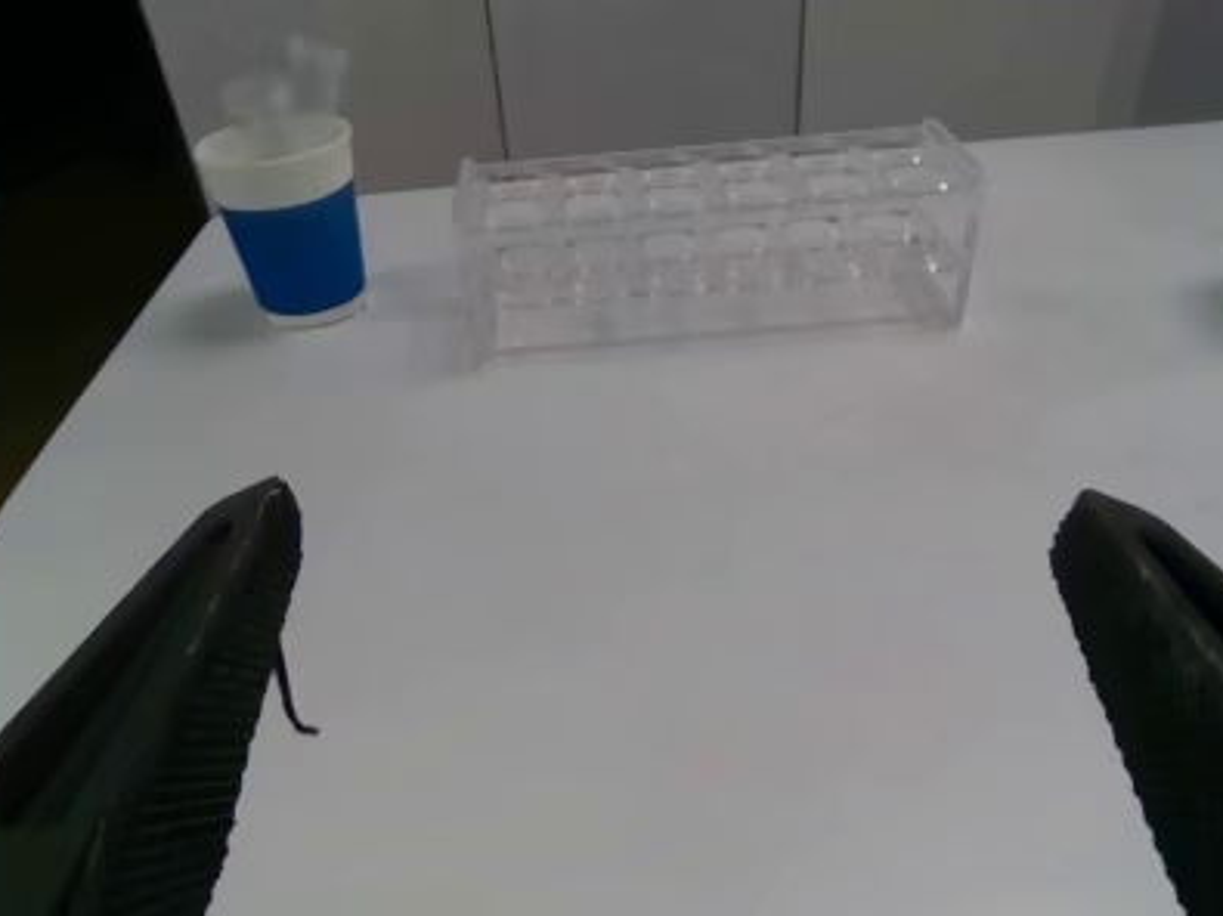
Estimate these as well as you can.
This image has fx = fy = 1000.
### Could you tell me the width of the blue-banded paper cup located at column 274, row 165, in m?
0.063 metres

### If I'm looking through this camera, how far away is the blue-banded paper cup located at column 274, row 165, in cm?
47.5 centimetres

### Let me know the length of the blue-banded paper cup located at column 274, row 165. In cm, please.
10.1 centimetres

